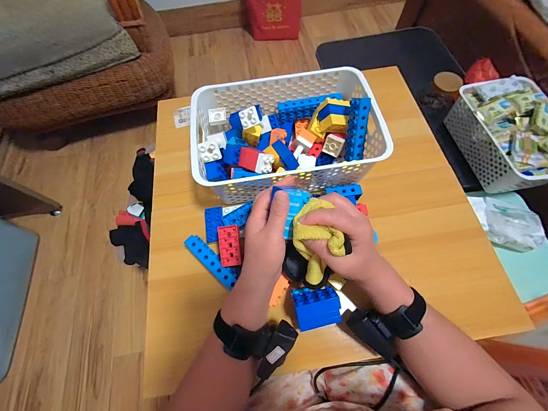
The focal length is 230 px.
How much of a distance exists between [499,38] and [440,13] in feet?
1.003

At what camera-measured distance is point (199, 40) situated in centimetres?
151.4

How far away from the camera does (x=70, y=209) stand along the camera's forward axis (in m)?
1.015

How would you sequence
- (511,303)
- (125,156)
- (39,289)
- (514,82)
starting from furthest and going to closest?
1. (125,156)
2. (39,289)
3. (514,82)
4. (511,303)

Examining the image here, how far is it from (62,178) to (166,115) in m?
0.912

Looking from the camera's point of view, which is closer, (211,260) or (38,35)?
(211,260)

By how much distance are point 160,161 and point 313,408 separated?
20.68 inches

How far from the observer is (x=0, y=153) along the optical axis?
111.3 centimetres

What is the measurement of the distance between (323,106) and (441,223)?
297 mm

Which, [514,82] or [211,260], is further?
[514,82]

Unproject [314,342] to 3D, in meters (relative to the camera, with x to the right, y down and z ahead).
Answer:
(0.076, 0.255, 0.436)

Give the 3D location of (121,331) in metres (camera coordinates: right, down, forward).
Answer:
(-0.535, 0.442, 0.823)

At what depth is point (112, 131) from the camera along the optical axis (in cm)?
120.6

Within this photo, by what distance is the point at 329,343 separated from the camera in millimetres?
427

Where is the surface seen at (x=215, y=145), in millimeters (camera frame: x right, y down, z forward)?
(-94, -96, 378)

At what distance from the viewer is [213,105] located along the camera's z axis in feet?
1.467

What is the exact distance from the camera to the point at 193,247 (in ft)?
1.294

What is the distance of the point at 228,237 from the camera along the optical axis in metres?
0.383

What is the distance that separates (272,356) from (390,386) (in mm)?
198

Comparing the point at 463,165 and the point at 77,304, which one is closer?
the point at 463,165

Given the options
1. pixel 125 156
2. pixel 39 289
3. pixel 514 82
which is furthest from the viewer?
pixel 125 156

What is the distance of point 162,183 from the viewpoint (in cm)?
49.3

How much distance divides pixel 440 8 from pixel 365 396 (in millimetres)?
1301
